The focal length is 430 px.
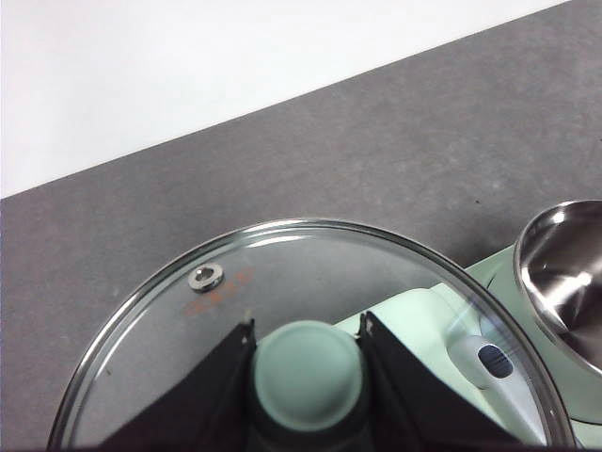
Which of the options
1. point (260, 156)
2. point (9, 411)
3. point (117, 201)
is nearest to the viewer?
point (9, 411)

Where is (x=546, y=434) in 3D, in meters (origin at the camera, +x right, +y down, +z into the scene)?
(0.072, 0.063, 0.129)

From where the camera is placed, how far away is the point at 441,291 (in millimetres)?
157

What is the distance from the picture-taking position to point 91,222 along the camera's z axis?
1.705ft

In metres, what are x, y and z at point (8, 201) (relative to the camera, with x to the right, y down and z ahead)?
(-0.377, -0.032, 0.540)

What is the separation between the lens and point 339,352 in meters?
0.101

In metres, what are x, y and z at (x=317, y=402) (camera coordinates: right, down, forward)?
(0.002, 0.039, 0.094)

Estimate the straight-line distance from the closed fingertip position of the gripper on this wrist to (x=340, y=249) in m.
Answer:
0.053

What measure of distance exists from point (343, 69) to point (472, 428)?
2.129 feet

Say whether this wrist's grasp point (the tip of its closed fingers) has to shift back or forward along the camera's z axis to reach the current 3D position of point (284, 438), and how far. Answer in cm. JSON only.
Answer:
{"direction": "back", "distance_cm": 3.0}

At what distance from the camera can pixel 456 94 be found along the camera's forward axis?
647 millimetres

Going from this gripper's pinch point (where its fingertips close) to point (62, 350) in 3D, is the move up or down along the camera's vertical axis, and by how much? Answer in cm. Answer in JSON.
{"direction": "down", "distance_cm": 9.4}

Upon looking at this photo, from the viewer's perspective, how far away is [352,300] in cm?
16.1

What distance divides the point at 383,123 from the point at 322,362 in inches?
21.89

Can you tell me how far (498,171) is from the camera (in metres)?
0.559

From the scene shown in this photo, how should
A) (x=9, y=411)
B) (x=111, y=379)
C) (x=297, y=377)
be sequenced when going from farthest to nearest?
(x=9, y=411)
(x=111, y=379)
(x=297, y=377)

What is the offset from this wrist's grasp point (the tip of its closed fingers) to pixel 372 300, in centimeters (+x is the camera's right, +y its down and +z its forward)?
(2.3, -0.2, 3.4)

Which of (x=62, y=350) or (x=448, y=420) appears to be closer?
(x=448, y=420)

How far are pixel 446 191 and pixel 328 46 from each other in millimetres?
266

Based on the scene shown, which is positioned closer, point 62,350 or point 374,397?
point 374,397

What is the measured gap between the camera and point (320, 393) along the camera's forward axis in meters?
0.095

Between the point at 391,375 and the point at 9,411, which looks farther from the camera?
the point at 9,411

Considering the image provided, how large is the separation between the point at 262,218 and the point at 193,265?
0.359 m

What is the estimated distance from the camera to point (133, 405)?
13.4 cm

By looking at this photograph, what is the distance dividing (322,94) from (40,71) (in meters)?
0.368

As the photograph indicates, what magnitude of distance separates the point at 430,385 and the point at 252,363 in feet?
0.140

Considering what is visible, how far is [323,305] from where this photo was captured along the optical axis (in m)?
0.163
